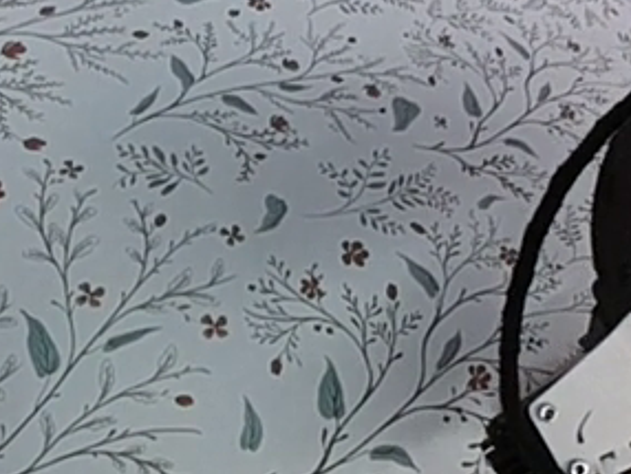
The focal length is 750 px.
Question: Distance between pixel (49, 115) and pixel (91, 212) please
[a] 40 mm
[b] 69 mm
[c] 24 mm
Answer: [b] 69 mm

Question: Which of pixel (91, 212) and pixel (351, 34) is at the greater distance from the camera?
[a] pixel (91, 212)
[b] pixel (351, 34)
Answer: [b] pixel (351, 34)

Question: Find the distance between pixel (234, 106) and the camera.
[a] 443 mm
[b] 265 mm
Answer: [a] 443 mm

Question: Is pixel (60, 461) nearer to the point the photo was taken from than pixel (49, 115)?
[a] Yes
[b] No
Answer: [a] Yes

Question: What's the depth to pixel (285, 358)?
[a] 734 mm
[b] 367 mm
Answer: [b] 367 mm

